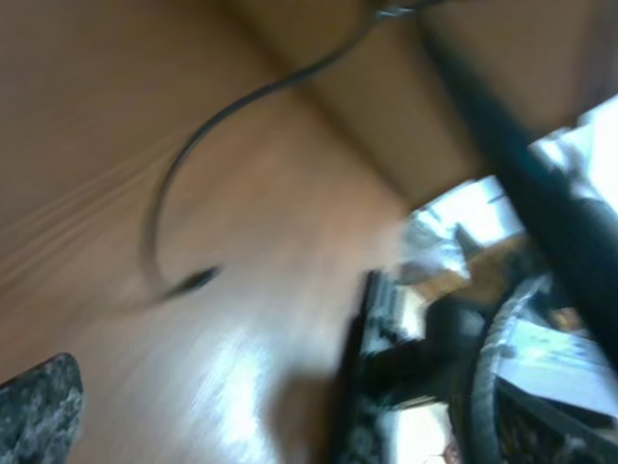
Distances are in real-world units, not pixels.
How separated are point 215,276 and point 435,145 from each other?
0.63 m

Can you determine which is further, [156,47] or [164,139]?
[156,47]

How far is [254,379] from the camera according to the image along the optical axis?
403mm

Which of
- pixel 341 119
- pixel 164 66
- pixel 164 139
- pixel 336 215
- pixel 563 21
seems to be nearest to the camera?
pixel 164 139

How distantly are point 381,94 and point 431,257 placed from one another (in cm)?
179.2

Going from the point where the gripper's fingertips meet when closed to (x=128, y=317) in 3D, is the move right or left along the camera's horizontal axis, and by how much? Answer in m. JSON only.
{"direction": "left", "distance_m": 0.143}

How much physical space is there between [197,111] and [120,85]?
10.8 centimetres

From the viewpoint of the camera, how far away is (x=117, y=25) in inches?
20.40

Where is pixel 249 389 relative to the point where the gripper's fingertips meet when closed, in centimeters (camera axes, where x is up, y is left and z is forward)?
(-11.6, 4.8, 29.8)

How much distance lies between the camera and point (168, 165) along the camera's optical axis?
461 mm

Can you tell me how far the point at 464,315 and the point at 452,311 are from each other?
0.038 ft

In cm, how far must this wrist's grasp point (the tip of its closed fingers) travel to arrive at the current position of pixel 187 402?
28.4

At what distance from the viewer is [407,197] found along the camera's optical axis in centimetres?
95.5

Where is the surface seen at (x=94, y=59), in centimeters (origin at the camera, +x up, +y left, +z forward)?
(19.7, 24.6, 45.8)

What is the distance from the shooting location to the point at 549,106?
0.80 meters

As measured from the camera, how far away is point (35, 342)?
0.28 metres

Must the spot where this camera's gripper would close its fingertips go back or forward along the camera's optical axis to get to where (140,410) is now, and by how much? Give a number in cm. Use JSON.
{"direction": "forward", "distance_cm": 21.5}

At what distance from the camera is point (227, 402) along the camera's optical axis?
36.8cm

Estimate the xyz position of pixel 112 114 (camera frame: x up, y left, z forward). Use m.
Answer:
(0.128, 0.214, 0.436)

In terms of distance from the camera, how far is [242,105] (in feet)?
2.11

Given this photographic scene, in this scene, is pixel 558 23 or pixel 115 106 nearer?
pixel 115 106

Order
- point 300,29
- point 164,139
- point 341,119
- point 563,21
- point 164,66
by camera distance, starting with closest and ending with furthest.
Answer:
point 164,139 → point 164,66 → point 563,21 → point 300,29 → point 341,119

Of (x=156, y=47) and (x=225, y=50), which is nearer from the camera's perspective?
(x=156, y=47)

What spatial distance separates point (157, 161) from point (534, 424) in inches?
17.53

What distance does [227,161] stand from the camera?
0.54m

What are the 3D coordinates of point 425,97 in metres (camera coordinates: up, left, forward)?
(0.268, -0.230, 0.853)

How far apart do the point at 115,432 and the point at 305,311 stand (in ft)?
0.86
